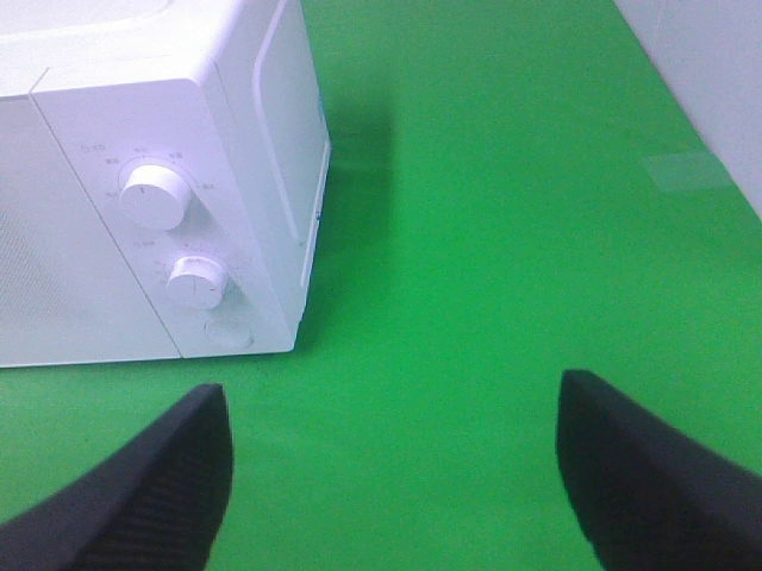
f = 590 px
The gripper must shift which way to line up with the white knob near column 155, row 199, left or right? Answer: Horizontally, the white knob near column 155, row 199 is offset from the gripper to the left.
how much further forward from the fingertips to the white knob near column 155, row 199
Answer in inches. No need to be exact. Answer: The approach-axis offset between the TCP and the white knob near column 155, row 199 is 9 inches.
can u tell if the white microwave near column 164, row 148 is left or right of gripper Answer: Relative to my fingers, the white microwave near column 164, row 148 is on my left.
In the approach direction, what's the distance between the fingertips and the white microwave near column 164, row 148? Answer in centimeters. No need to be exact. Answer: Only counting the approach direction, the white microwave near column 164, row 148 is forward of the fingertip plane by 24 centimeters.
